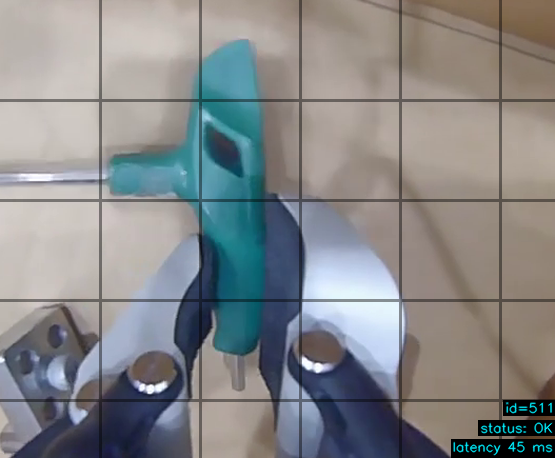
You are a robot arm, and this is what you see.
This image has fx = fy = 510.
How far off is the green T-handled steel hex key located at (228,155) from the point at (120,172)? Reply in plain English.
A string stretched from the point at (120,172) to the green T-handled steel hex key located at (228,155) would measure 2.6 cm.
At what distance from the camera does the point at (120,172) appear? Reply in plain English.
The point at (120,172) appears at a camera distance of 11.5 cm.
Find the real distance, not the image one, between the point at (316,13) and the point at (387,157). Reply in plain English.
Measured in 3D, the distance from the point at (316,13) to the point at (387,157) is 3.8 cm.
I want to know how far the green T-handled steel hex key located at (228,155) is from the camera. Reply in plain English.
The green T-handled steel hex key located at (228,155) lies at roughly 11.0 cm from the camera.
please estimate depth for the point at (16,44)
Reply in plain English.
From the viewpoint of this photo, the point at (16,44) is 11.7 cm away.
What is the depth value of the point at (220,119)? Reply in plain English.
From the look of it, the point at (220,119) is 10.8 cm from the camera.
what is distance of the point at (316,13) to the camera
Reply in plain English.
The camera sees the point at (316,13) at a depth of 11.6 cm.
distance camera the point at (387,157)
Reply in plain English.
From the look of it, the point at (387,157) is 12.6 cm from the camera.
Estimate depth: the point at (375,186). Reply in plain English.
From where the picture was taken, the point at (375,186) is about 12.8 cm away.
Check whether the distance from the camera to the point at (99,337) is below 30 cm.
yes
